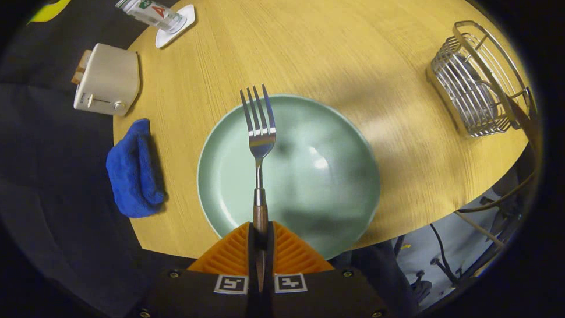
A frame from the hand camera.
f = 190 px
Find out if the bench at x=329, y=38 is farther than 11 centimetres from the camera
yes
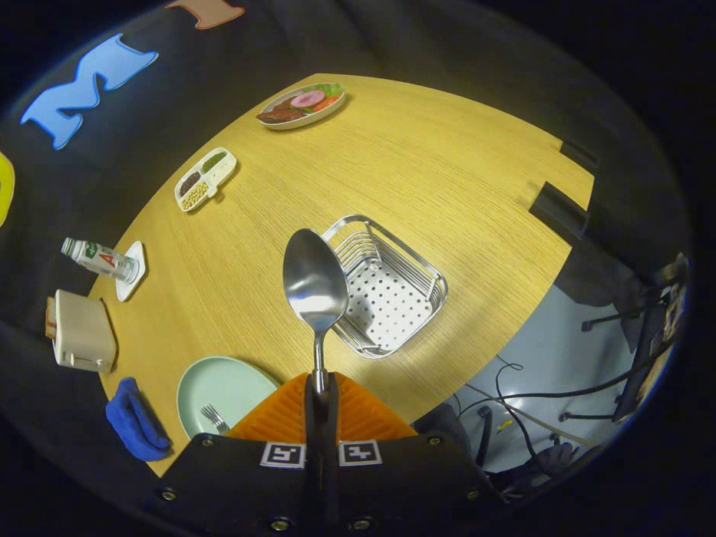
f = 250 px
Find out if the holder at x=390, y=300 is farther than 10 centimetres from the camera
yes
